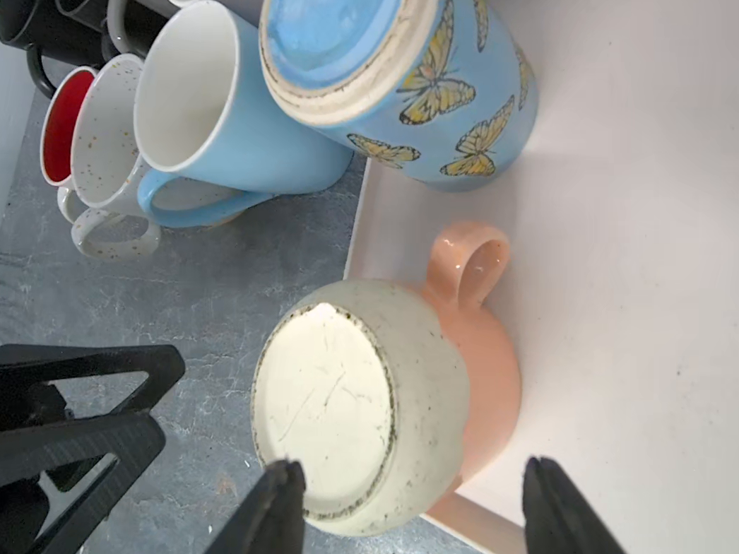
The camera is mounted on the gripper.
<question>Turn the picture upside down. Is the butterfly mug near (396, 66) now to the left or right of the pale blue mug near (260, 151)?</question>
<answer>Left.</answer>
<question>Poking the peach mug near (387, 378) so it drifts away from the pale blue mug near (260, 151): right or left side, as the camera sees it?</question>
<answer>Left.</answer>
